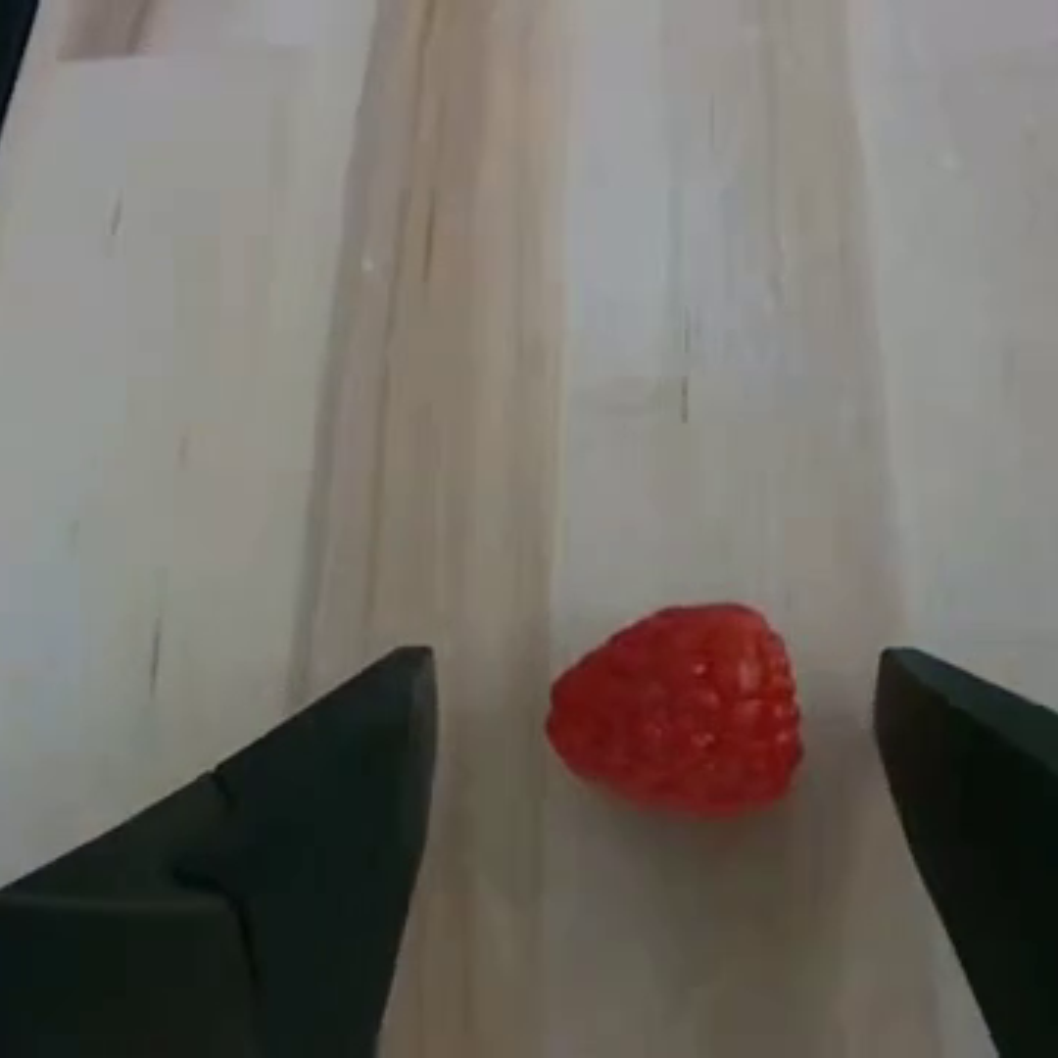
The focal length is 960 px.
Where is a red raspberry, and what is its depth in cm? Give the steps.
Pixel: (671, 724)
Endpoints: (547, 725), (795, 702)
Apparent span = √((795 - 547)² + (725 - 702)²) = 249 px
Actual span ≈ 2.8 cm
Depth = focal length × actual span / apparent span = 960 × 2.8 / 249 = 10.8 cm
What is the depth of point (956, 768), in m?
0.093
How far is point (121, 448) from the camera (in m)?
0.139
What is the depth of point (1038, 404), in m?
0.127
